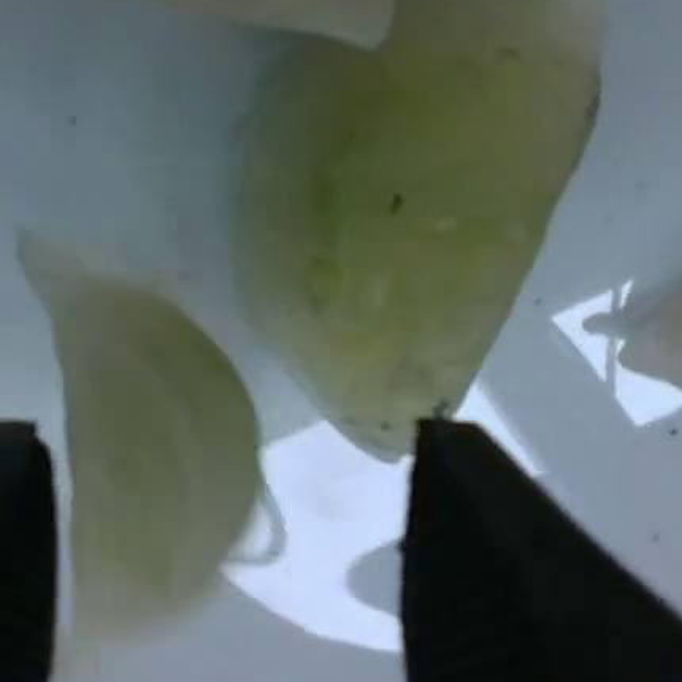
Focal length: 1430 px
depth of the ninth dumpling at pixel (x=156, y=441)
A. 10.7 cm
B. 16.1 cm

B

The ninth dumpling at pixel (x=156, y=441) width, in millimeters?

22 mm

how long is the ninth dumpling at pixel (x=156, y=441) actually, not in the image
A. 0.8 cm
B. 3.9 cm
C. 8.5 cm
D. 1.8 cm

B

